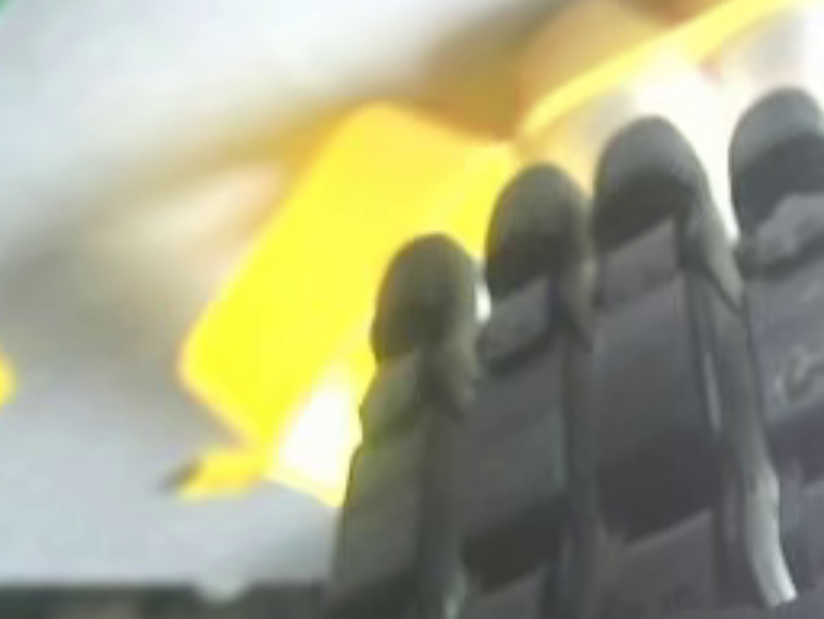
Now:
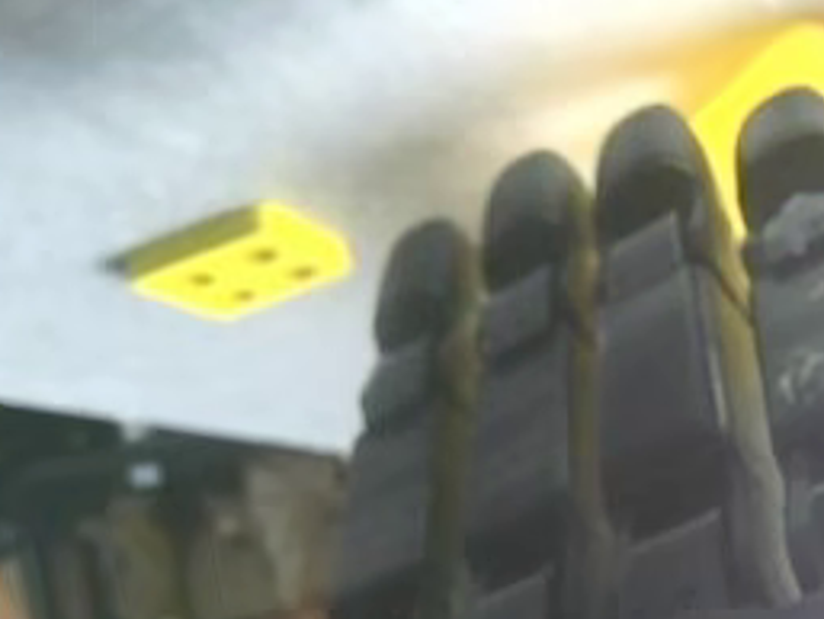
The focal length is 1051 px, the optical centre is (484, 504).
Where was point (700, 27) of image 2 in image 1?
[271, 118]
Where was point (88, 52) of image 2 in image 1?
out of view
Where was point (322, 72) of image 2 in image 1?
out of view
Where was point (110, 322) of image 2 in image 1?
out of view
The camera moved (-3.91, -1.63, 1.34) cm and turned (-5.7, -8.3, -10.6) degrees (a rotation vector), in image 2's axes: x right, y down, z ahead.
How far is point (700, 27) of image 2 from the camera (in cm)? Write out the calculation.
Same point in image 1: (271, 118)
Lens distortion: small
Corrected for the turn = (271, 118) rotated by (5.7, 8.3, 10.6) degrees = (506, -19)
Shift in x = 506 − 700 = -194 px
Pixels from centre = 506 − 484 = 22 px
Depth = (focal length × move right − pixels from centre × move ahead) / shift = (1051 × (-3.91) − 22 × 1.34) / (-194) = (-4109.41 − 29.48) / (-194) = -4138.89 / (-194) = 21.3 cm
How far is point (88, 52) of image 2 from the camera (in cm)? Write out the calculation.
Same point in image 1: out of view, so can't triangulate
Estimated depth ≈ 17.5 cm
